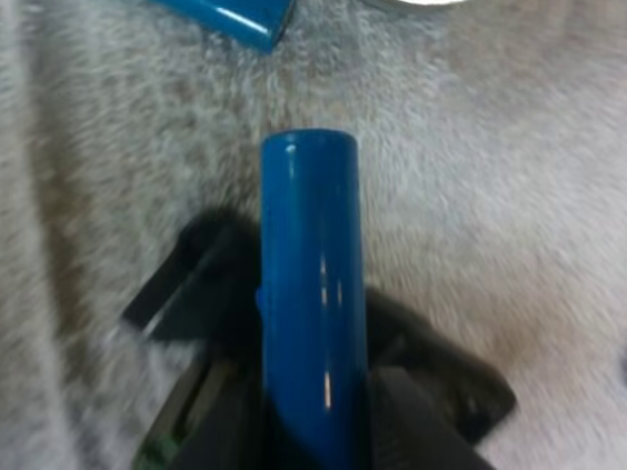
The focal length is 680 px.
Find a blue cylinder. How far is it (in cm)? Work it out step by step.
Pixel: (311, 297)
Edges: (259, 302), (363, 298)
Apparent size = sqrt((363 - 259)^2 + (302 - 298)^2) = 104 px
Physical size ≈ 1.4 cm
Depth = focal length * physical size / apparent size = 680 * 1.4 / 104 = 9.2 cm
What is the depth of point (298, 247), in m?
0.088
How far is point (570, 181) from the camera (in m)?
0.159
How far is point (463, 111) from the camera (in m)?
0.159
